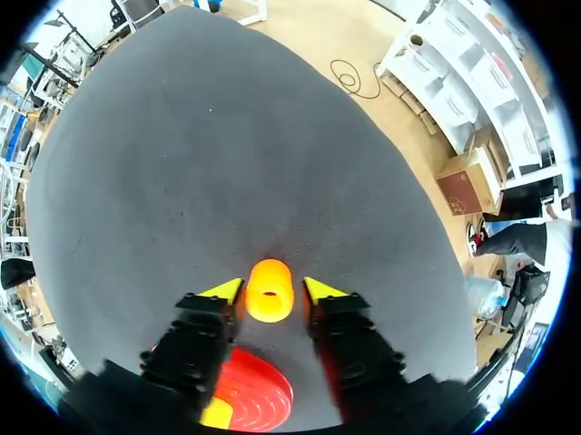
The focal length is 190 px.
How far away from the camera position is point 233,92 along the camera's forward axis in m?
0.162

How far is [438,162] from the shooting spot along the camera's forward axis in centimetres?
93.4

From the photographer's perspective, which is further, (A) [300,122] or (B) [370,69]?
(B) [370,69]

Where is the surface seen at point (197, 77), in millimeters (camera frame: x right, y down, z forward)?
(-93, -152, 163)

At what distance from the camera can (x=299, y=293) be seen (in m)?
0.150

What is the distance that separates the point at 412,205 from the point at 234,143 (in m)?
0.178

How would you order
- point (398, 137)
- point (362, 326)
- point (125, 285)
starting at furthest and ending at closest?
1. point (398, 137)
2. point (125, 285)
3. point (362, 326)

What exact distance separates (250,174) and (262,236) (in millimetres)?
53

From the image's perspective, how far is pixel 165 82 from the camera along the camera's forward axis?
162 mm

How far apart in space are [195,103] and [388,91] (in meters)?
1.348

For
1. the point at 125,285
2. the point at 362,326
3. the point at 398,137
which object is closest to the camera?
the point at 362,326

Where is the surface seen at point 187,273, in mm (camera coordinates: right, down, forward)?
(-81, 54, 149)

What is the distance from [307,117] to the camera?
0.161 m

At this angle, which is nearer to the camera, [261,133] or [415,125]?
[261,133]

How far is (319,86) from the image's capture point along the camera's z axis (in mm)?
164

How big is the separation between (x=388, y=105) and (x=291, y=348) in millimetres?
1337

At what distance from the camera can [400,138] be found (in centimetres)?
93.8

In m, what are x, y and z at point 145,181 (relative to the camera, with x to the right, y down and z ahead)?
(-0.132, -0.030, 0.154)

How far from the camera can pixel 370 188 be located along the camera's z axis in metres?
0.157

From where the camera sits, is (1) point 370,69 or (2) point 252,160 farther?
(1) point 370,69

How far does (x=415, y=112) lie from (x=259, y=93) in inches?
51.88

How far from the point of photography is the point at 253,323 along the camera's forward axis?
14.7cm

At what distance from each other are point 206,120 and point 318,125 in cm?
10.5
